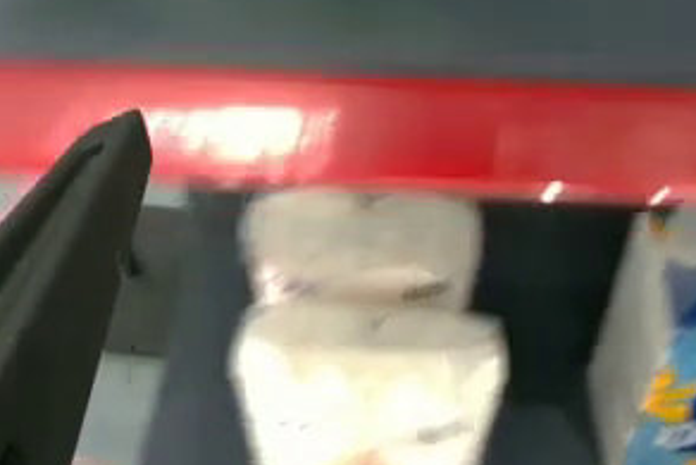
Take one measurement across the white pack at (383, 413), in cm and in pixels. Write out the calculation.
Actual span: about 15.0 cm
Opposite edges: (242, 402), (489, 422)
Span in pixels = sqrt((489 - 242)^2 + (422 - 402)^2) = 248 px
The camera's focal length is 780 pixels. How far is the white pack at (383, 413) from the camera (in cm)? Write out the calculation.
Depth = focal length * actual span / span in pixels = 780 * 15.0 / 248 = 47.2 cm
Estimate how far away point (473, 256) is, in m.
0.547
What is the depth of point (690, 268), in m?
0.468
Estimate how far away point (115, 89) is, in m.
0.260
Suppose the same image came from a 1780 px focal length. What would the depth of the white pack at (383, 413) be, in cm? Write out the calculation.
Depth = focal length * actual span / span in pixels = 1780 * 15.0 / 248 = 107.7 cm
